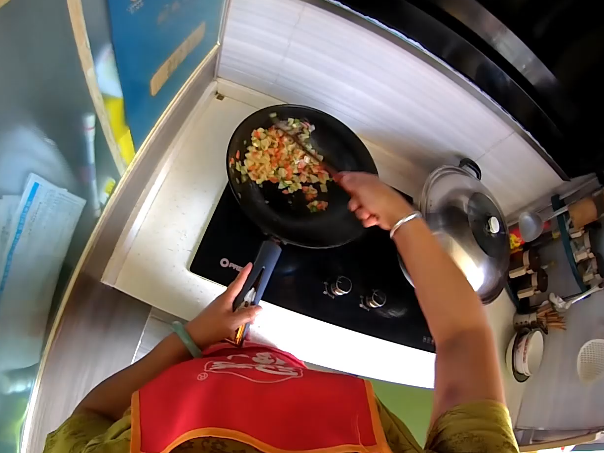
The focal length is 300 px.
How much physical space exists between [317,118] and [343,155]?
0.375 feet

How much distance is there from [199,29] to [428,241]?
1.833ft

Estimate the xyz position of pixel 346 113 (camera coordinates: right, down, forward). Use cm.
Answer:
(12.8, -30.9, 79.1)

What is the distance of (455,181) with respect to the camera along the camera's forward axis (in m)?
0.704

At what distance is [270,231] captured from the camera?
53.5 centimetres

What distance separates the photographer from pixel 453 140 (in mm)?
769

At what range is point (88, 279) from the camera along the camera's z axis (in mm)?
425

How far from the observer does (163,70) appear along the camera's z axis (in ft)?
1.398

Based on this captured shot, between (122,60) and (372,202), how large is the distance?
0.398m

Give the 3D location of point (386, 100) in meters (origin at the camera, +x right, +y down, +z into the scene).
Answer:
(0.223, -0.317, 0.708)

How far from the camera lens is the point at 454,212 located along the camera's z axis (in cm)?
61.6

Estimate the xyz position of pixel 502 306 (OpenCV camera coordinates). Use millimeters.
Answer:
(738, 289, 903)

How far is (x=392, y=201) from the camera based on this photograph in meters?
0.435

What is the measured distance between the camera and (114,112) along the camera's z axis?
33.7cm

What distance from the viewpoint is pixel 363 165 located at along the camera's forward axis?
0.646 metres

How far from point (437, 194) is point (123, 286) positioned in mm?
731
